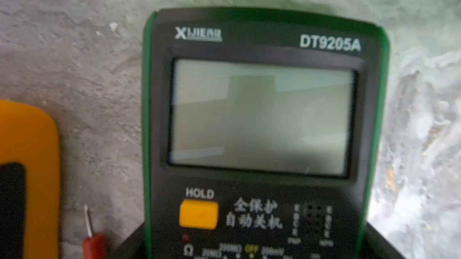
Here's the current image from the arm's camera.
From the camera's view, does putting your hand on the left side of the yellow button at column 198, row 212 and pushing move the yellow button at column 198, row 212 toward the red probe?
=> no
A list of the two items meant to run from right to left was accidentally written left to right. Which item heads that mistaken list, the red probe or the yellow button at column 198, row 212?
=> the red probe
